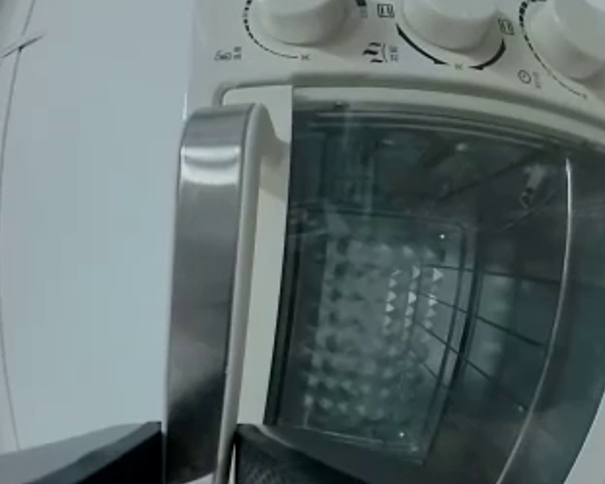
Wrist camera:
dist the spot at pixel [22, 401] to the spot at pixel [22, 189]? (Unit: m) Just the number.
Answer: 0.919
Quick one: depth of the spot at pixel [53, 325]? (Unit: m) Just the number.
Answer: 0.732
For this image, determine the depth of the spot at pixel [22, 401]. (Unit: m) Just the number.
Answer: 0.741
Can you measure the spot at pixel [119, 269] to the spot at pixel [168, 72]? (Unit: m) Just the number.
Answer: 0.578
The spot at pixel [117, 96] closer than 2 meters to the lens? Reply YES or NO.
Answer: YES
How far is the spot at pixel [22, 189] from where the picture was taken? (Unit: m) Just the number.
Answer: 0.757
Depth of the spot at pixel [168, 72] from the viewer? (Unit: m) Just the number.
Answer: 0.719
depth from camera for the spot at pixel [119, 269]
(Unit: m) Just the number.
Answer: 0.717
